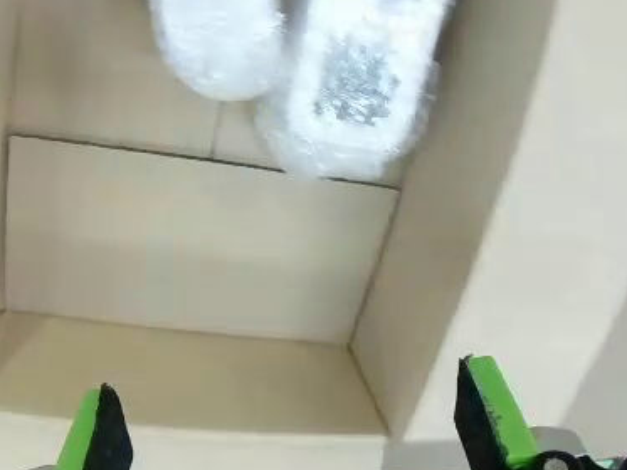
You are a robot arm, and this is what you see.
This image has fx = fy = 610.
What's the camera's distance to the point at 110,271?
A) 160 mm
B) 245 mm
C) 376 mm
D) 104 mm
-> C
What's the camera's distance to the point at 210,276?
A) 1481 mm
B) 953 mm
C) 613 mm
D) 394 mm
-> D
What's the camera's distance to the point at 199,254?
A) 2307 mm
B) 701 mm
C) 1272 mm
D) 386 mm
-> D
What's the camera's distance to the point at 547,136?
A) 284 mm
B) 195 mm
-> A
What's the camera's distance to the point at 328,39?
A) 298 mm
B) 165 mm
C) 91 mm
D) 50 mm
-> A
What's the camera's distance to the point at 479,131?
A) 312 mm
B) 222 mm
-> A
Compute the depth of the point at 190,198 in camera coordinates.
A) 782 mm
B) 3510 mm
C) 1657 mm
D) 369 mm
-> D
